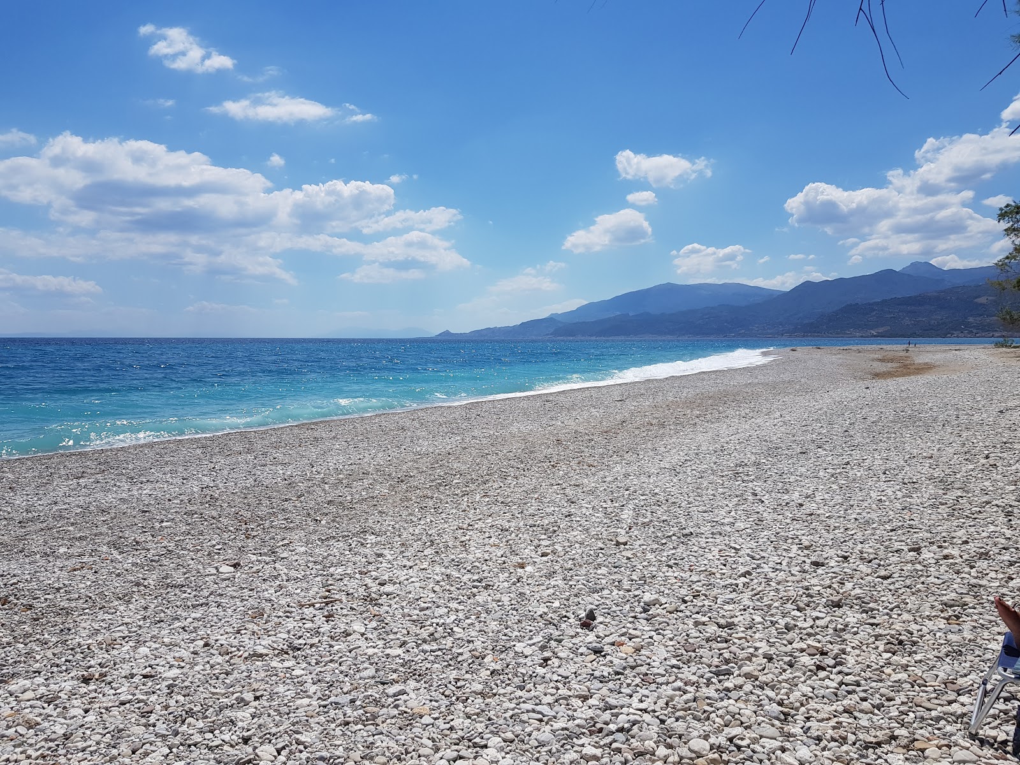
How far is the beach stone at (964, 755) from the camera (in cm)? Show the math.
Endpoints: (951, 758), (979, 758)
Actual span ~ 16.0 cm
Span in pixels = 979 - 951 = 28 px
Focal length ~ 550 px
Depth = focal length * actual span / span in pixels = 550 * 16.0 / 28 = 314.3 cm
